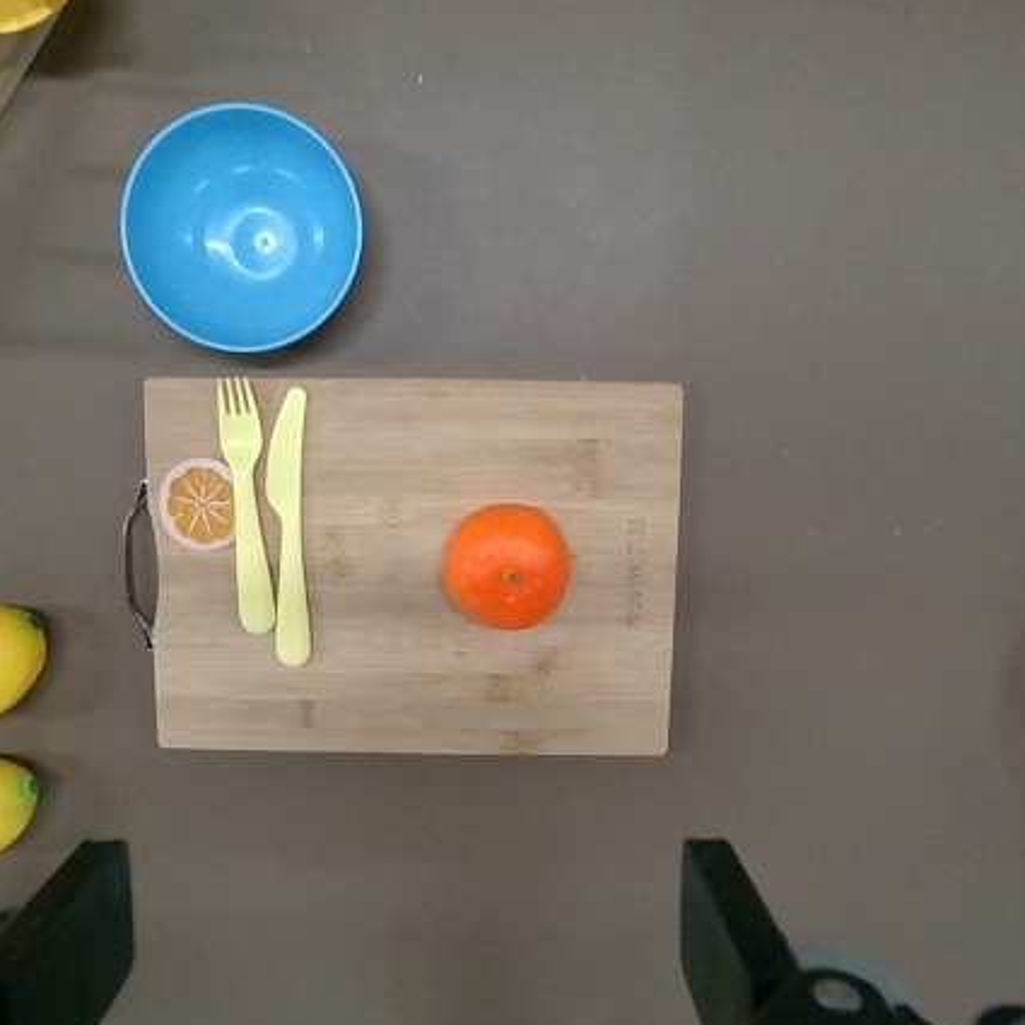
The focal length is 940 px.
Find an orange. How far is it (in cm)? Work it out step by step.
Location: (505, 558)
Edges: (444, 566), (570, 566)
Apparent span = 570 - 444 = 126 px
True span ≈ 7.1 cm
Depth = focal length * true span / apparent span = 940 * 7.1 / 126 = 53.0 cm
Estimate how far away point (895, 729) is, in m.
0.609
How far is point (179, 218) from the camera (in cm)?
54.3
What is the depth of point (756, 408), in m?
0.582
